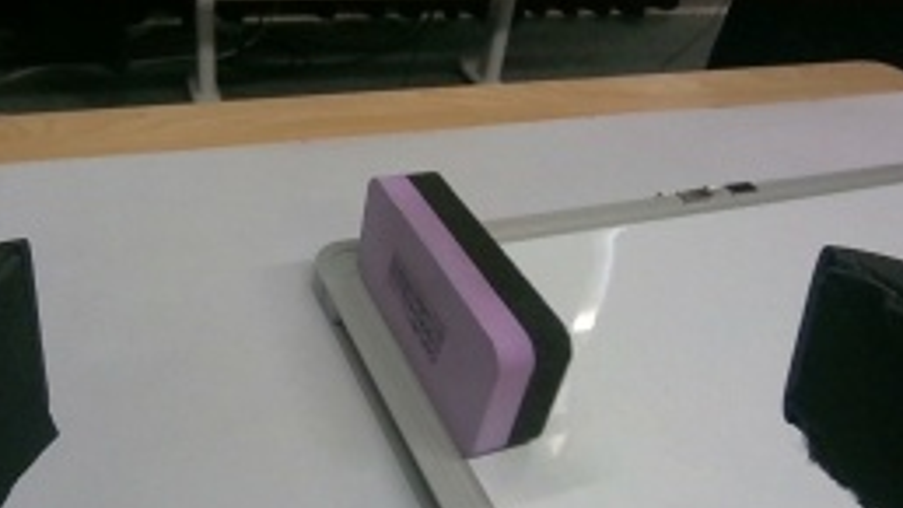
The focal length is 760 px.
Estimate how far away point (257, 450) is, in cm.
26.2
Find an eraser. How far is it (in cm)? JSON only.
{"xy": [474, 324], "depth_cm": 23.7}
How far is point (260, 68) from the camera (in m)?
2.063
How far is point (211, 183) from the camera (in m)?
0.396
